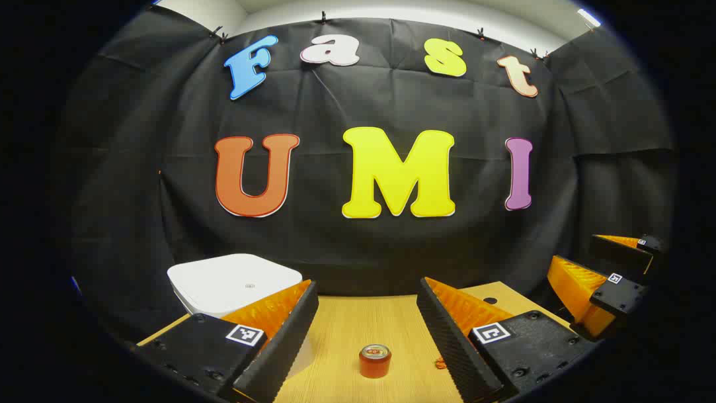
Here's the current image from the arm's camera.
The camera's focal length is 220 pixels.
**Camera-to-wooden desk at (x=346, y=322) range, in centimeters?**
55 cm

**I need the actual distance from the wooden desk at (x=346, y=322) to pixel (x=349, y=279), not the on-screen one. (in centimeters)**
17 cm

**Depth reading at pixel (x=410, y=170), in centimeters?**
61 cm

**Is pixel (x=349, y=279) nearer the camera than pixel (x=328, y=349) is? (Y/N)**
N

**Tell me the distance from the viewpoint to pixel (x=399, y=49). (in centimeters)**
61 cm

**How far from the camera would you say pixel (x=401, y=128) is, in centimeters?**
61 cm

